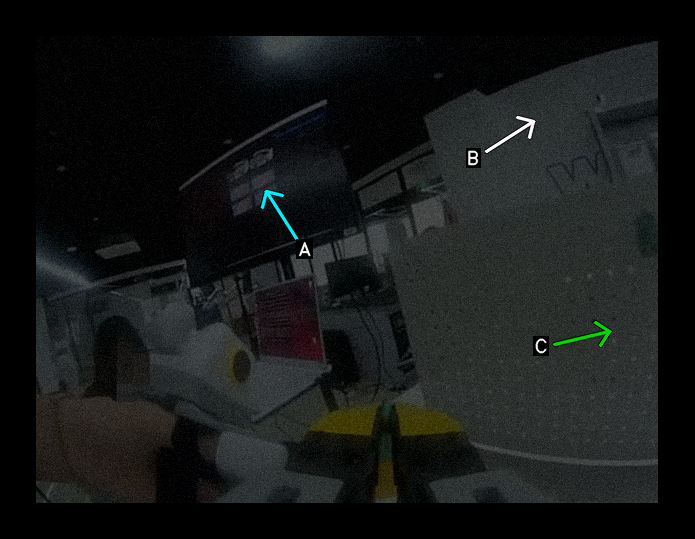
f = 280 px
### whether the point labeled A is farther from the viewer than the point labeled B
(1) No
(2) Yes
(1) No

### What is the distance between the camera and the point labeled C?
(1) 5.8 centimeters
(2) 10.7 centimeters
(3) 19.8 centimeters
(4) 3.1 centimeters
(3) 19.8 centimeters

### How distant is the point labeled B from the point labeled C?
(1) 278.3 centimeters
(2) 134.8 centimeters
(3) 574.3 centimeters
(1) 278.3 centimeters

